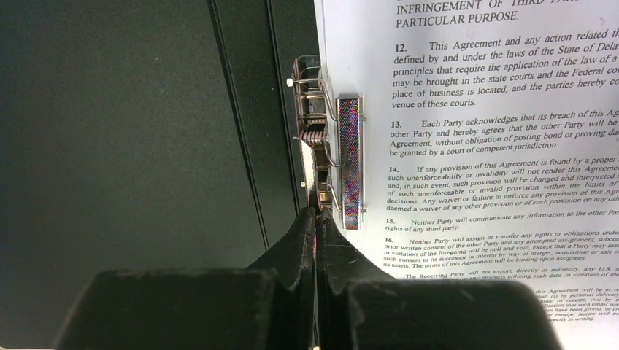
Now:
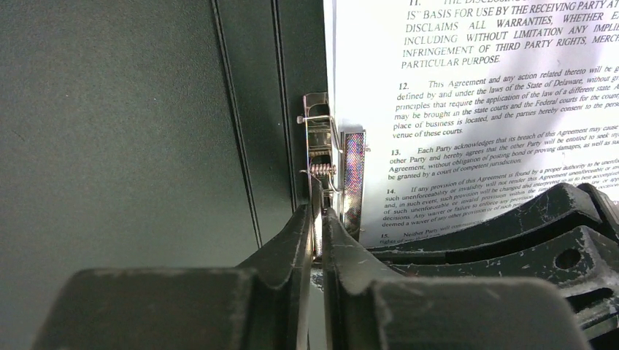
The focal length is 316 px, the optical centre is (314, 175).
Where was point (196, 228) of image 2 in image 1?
[225, 137]
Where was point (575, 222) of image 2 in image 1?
moved
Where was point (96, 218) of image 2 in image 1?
[127, 115]
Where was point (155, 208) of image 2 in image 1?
[183, 107]
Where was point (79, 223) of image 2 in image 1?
[111, 120]
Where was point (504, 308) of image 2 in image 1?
on the gripper
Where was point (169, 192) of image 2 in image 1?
[197, 87]
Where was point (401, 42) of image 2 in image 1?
out of view
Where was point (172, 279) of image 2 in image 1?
on the gripper
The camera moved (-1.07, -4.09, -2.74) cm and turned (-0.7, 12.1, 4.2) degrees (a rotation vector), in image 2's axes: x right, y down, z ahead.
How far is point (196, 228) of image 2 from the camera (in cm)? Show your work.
Match in image 1: (225, 137)
Lens distortion: small
Corrected for the turn = (225, 137) rotated by (0.7, -12.1, -4.2) degrees = (144, 139)
Disparity in y = 139 - 228 = -89 px
Pixels from centre = 139 - 175 = -36 px
Depth = (focal length × move down - pixels from centre × move ahead) / disparity = (316 × (-4.09) - (-36) × (-2.74)) / (-89) = (-1292.44 - 98.64) / (-89) = -1391.08 / (-89) = 15.6 cm
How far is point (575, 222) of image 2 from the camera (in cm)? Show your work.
Match in image 1: it moved, so can't triangulate
Depth by eye ≈ 11.3 cm
